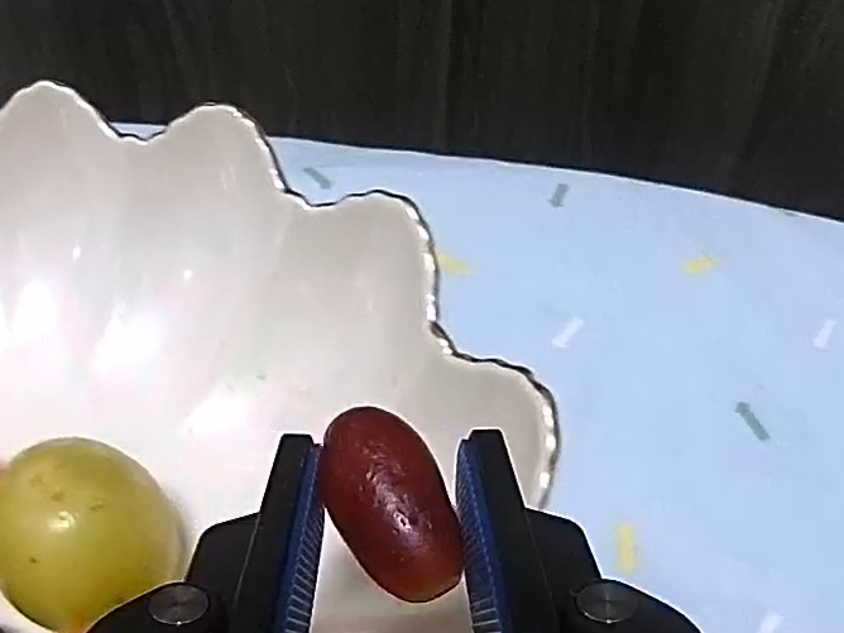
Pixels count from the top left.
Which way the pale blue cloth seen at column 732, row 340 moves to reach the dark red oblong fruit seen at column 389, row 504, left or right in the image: left.
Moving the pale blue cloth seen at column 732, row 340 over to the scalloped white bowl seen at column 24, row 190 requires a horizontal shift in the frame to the left.
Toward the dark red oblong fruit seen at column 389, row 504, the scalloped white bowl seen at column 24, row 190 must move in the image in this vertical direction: down.
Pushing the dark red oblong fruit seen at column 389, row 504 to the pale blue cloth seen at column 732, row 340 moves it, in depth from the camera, farther
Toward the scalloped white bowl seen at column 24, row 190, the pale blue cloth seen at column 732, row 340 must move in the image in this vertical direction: up.
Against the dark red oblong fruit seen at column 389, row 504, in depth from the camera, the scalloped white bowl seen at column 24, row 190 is farther.
